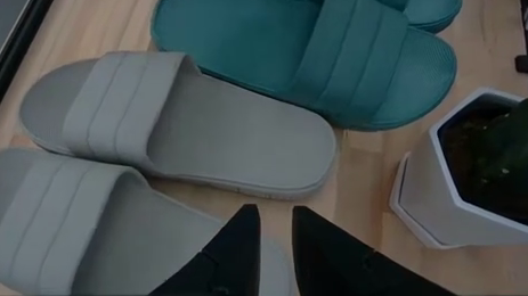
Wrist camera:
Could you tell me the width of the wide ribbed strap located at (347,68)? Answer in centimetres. I'd say 7.5 centimetres.
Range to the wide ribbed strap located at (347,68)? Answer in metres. Looks like 0.289 metres.
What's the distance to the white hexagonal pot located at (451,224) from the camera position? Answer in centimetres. 34.8 centimetres.
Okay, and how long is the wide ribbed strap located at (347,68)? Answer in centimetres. It measures roughly 10.6 centimetres.
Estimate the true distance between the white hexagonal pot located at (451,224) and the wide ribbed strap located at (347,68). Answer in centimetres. 18.6 centimetres or so.
